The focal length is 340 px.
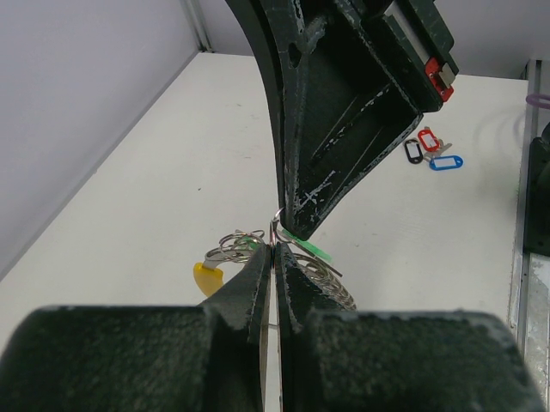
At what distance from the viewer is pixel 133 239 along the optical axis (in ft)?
1.776

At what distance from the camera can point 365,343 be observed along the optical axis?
0.032 m

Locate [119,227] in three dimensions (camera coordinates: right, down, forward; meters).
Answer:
(-0.262, 0.030, 0.562)

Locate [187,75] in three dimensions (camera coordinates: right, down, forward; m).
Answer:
(-0.205, -0.315, 0.786)

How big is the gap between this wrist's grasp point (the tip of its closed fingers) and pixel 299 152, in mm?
44

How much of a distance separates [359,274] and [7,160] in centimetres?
57.2

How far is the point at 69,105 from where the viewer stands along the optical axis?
1.980ft

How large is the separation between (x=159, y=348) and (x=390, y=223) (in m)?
0.473

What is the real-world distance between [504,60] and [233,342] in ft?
2.588

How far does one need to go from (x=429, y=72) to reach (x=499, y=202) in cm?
40.7

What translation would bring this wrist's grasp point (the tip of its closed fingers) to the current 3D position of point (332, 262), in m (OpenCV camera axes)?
(0.077, 0.053, 0.306)

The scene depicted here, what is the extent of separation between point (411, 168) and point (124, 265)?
467mm

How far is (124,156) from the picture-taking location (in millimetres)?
662

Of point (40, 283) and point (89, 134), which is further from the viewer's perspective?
point (89, 134)

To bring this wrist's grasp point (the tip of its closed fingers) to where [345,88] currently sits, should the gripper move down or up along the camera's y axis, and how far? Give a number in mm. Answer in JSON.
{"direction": "up", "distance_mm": 72}

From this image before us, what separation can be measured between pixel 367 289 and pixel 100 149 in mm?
577

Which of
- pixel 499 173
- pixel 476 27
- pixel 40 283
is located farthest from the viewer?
pixel 476 27

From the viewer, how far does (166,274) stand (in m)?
0.493

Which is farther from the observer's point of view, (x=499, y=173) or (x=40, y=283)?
(x=40, y=283)

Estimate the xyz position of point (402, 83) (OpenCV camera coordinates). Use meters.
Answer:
(0.055, -0.054, 0.144)

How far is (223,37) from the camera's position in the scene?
0.840m

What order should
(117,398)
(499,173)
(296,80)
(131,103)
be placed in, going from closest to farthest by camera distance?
1. (117,398)
2. (296,80)
3. (499,173)
4. (131,103)

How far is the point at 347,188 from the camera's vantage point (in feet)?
0.529

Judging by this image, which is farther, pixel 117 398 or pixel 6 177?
pixel 6 177

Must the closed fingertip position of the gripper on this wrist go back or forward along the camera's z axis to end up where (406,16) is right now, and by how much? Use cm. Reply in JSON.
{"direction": "back", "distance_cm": 2.0}

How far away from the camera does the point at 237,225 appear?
518 mm

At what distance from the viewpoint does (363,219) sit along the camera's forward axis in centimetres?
48.4
